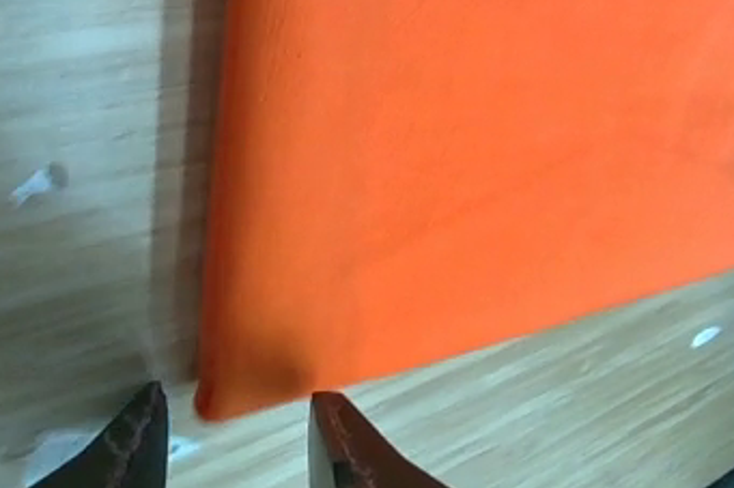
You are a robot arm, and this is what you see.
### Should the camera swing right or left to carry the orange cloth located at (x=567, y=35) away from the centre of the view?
left

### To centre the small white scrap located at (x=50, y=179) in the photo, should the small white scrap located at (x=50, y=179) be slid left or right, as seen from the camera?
right

